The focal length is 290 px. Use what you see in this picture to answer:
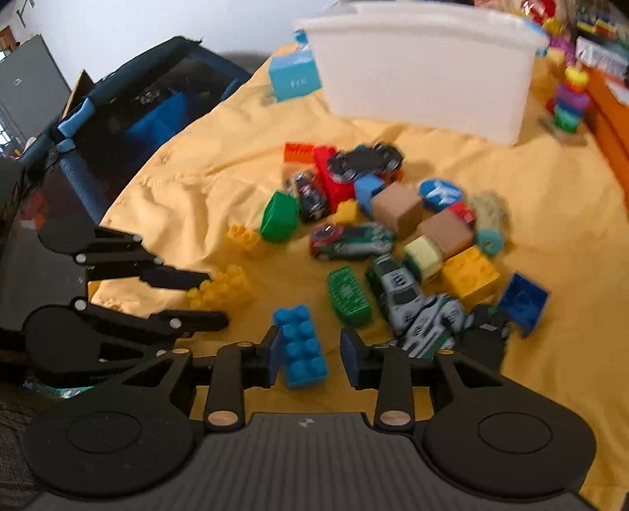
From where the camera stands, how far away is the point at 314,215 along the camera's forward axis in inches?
9.39

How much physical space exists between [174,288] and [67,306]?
0.083m

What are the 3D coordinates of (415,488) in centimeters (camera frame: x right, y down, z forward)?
(1.7, 3.6, 3.5)

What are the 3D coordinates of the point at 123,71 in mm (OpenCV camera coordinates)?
(-377, -388, 401)

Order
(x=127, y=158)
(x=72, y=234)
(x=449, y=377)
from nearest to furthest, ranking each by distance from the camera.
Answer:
(x=449, y=377)
(x=72, y=234)
(x=127, y=158)

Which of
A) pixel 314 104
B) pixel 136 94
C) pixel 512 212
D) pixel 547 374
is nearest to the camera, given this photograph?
pixel 547 374

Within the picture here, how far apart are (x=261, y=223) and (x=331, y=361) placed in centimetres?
12.4

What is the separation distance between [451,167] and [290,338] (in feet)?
0.695

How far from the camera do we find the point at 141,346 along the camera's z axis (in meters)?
0.135

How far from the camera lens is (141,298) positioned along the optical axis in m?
0.234

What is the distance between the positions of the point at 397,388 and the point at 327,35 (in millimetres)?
314

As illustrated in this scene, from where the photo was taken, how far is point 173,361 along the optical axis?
0.081 meters

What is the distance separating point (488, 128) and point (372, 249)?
0.199 metres

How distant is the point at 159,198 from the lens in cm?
31.6

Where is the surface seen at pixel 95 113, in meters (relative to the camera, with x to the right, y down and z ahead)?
(-0.396, -0.277, 0.375)

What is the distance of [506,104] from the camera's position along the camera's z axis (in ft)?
0.684

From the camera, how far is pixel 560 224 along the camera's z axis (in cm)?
17.8

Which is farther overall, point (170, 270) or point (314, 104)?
point (314, 104)

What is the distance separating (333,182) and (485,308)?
15.0 centimetres

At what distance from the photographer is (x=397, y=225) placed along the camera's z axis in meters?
0.202

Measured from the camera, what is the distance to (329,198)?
9.36 inches

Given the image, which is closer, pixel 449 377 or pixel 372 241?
pixel 449 377

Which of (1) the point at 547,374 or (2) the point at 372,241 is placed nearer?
(1) the point at 547,374
